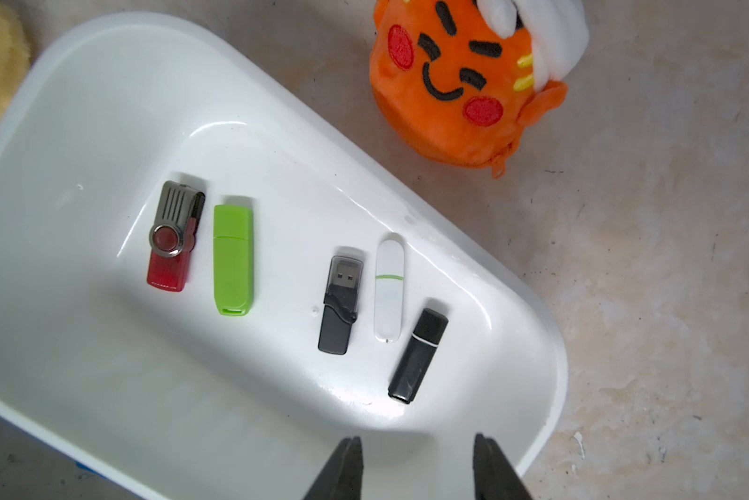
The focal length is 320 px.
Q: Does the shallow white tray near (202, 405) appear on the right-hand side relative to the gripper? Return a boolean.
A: false
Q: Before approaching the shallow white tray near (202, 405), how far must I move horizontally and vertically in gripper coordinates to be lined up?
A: 115 millimeters left, 52 millimeters down
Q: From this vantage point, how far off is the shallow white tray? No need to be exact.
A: 179 millimeters
